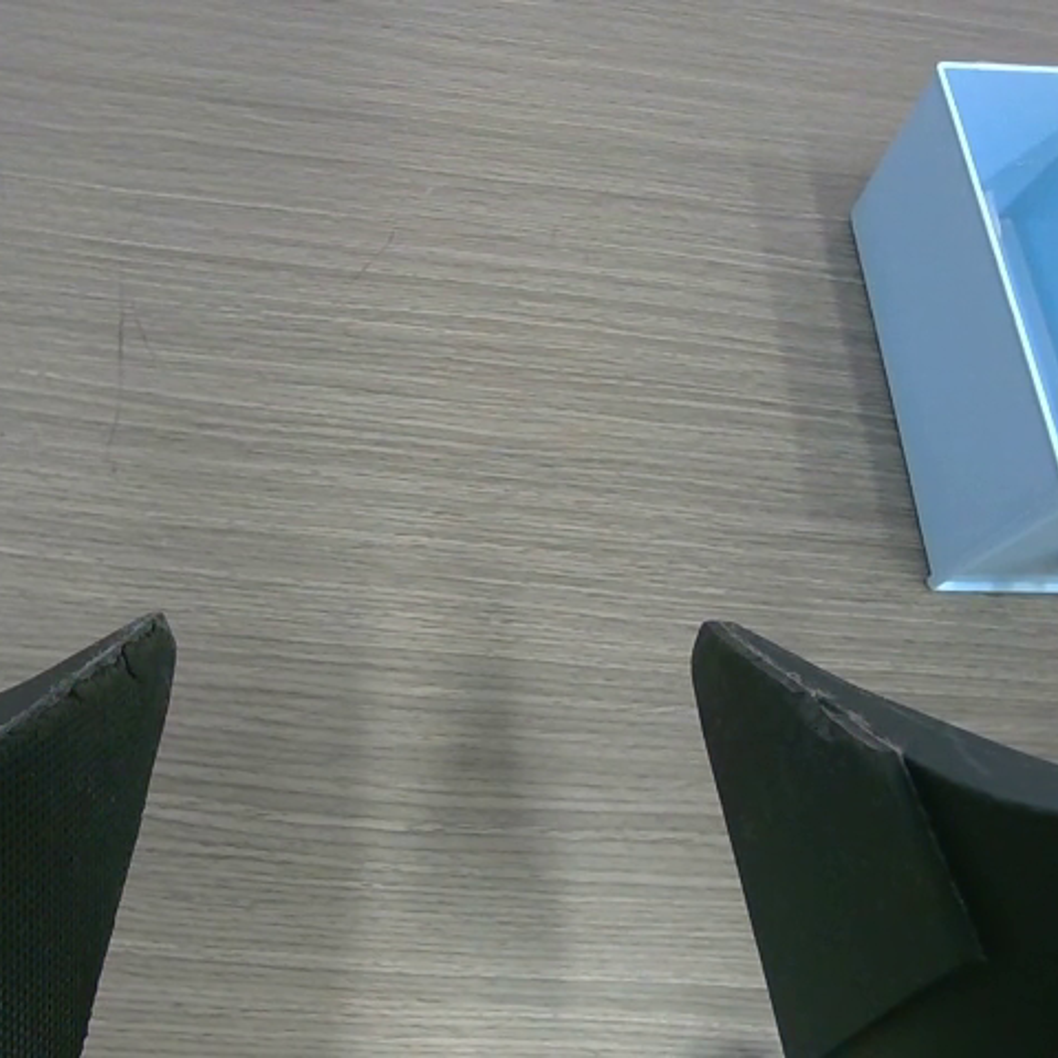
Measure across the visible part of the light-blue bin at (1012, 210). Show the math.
True size ≈ 17.9 cm
Edges: (1009, 67), (1009, 589)
Size in the image = 589 − 67 = 522 px
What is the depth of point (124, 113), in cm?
33.4
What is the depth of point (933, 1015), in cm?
8.1
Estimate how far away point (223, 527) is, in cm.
27.3
